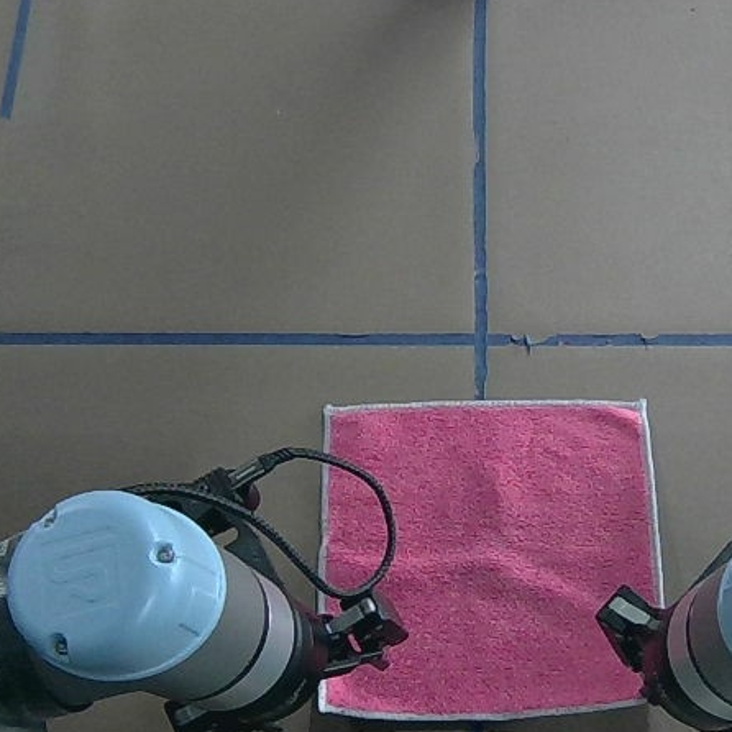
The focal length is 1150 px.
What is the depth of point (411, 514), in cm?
84.1
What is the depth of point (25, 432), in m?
0.863
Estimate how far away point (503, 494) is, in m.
0.847
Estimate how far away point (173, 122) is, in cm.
97.3
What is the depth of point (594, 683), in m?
0.787
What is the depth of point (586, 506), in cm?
84.9
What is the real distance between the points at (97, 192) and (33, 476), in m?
0.248
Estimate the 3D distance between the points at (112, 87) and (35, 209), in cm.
13.0
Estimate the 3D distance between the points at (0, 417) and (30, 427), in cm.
2.5
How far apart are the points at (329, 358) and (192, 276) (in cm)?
13.6
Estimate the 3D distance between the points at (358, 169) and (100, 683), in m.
0.574
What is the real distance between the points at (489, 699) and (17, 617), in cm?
39.6
